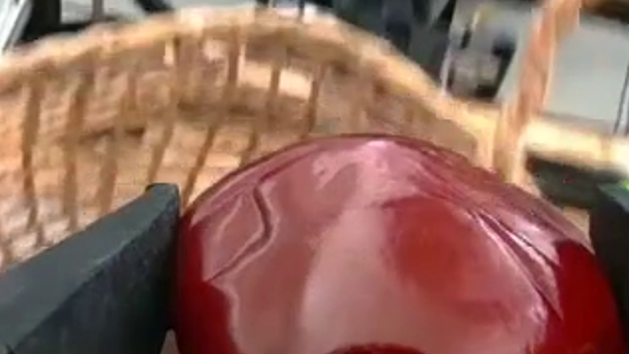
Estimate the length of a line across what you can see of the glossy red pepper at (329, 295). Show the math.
Real size ≈ 6.1 cm
Edge pixels: (176, 295), (610, 295)
Size in the image = 610 − 176 = 434 px
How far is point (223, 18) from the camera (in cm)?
28.8
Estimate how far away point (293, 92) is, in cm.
34.3
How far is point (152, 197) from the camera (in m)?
0.099
